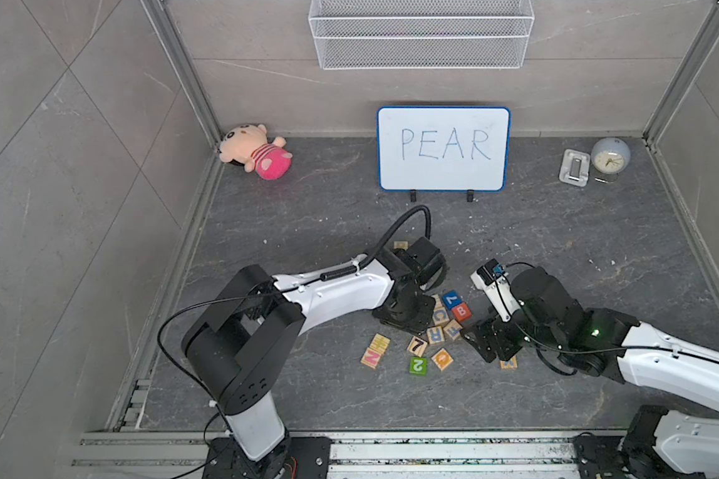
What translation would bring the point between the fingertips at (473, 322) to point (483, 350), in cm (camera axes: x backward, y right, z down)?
9.3, 0.4, 1.5
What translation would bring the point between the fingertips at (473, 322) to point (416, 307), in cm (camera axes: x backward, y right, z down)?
2.3, -10.2, -3.3
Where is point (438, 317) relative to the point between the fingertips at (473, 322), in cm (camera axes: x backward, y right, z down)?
-9.1, -5.9, 2.0
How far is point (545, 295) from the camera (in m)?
0.608
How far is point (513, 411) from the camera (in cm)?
80.6
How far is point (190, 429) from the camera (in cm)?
79.1
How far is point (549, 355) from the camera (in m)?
0.868
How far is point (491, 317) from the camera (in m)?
0.723
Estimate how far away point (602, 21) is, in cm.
101.3
